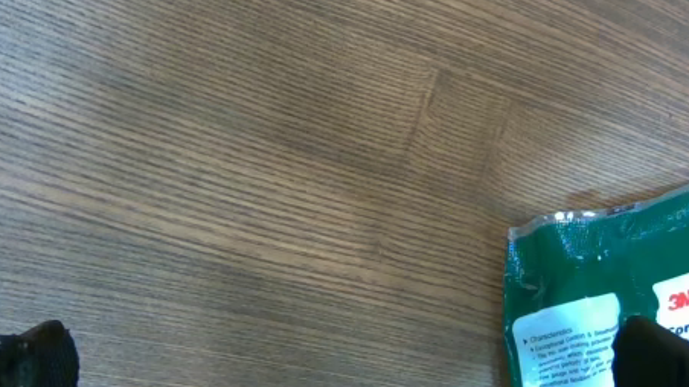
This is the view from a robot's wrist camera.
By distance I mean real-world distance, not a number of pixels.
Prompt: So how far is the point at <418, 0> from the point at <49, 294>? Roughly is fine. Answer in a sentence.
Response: The point at <49, 294> lies at a distance from the point at <418, 0> of about 0.18 metres.

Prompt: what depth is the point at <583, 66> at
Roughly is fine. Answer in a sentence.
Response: The camera sees the point at <583, 66> at a depth of 0.22 metres.

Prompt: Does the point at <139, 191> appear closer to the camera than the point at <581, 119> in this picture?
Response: Yep

